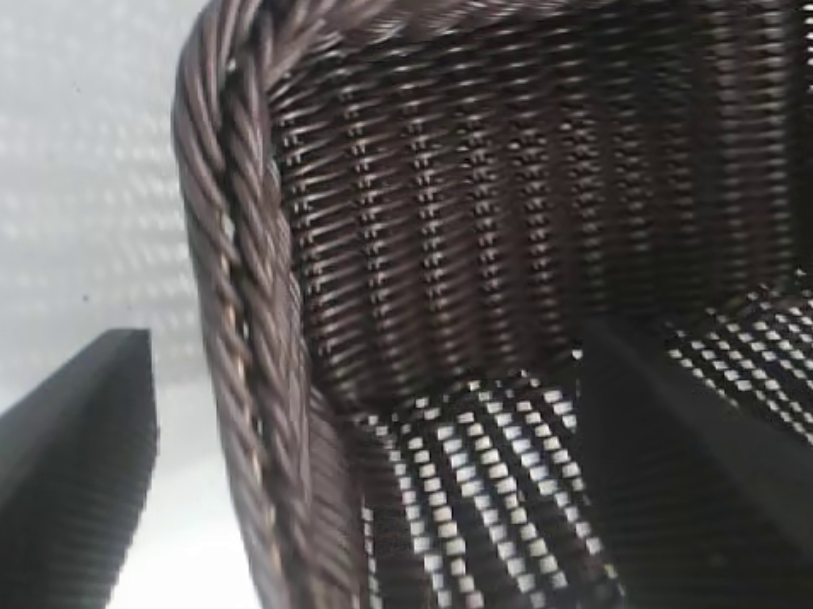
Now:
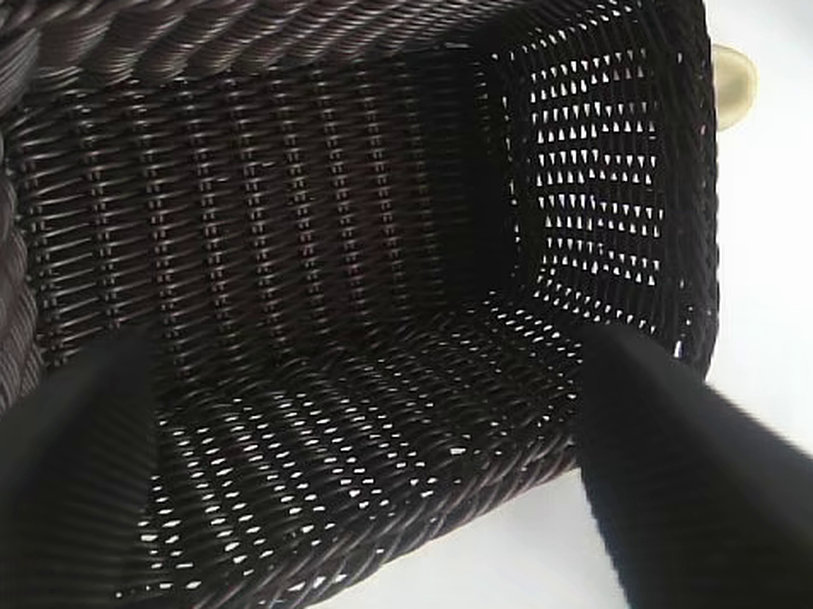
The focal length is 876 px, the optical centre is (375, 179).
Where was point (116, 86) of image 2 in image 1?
[381, 44]
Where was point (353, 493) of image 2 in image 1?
hidden
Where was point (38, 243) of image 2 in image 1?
[301, 225]
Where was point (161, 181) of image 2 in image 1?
[429, 154]
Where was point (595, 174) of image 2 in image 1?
out of view
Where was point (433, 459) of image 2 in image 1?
hidden
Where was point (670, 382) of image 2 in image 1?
on the gripper
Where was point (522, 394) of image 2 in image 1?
out of view
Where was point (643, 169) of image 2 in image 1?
out of view
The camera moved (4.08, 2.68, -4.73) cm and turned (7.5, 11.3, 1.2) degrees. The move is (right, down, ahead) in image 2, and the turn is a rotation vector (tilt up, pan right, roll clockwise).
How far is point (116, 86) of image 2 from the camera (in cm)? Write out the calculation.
Match in image 1: (381, 44)
Lens distortion: small
Corrected for the turn = (381, 44) rotated by (-7.5, -11.3, -1.2) degrees = (205, 160)
Parallax in x = 205 - 116 = 89 px
Pixels from centre = 205 - 375 = -170 px
Depth = (focal length * move right - pixels from centre * move ahead) / parallax = (876 * 4.08 - (-170) * (-4.73)) / 89 = (3574.08 - 804.1) / 89 = 2769.98 / 89 = 31.1 cm
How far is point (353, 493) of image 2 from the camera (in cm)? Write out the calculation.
Match in image 1: hidden, so can't triangulate
Estimated depth ~ 28.3 cm
